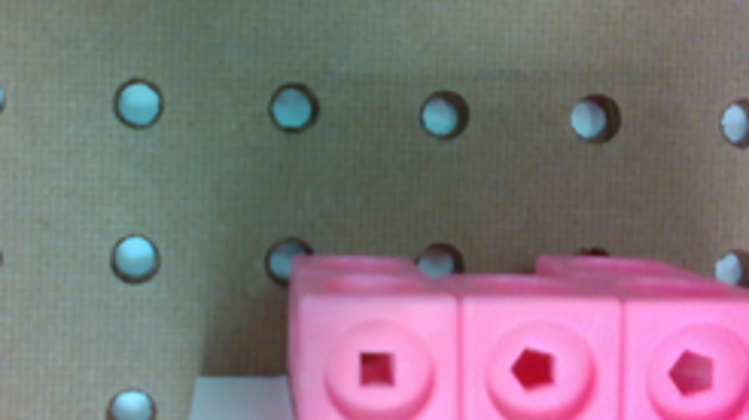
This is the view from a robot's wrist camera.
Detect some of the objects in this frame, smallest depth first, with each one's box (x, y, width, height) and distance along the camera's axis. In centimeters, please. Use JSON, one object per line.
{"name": "white plastic part", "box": [119, 82, 42, 46], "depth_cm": 15.3}
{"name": "white plastic part", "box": [113, 237, 45, 43], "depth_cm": 15.4}
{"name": "white plastic part", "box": [572, 100, 37, 40], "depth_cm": 15.9}

